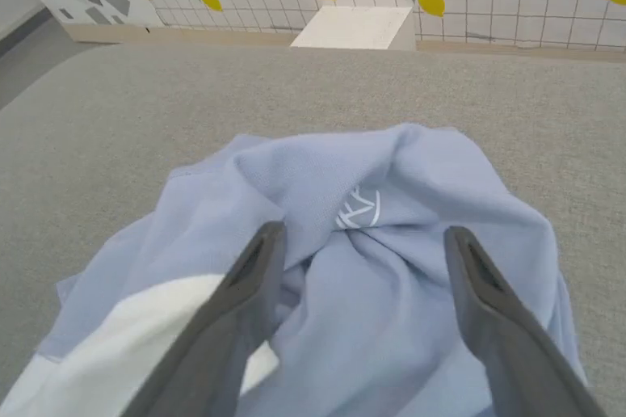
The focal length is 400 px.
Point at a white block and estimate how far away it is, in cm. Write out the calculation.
Location: (362, 28)
Edge pixels: (306, 26), (414, 29)
Span in the image = sqrt((414 - 306)^2 + (29 - 26)^2) = 108 px
Real span ≈ 23.7 cm
Distance from the camera = focal length * real span / span in the image = 400 * 23.7 / 108 = 87.8 cm
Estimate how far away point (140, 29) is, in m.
1.26
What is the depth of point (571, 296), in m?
0.19
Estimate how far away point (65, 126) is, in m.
0.40
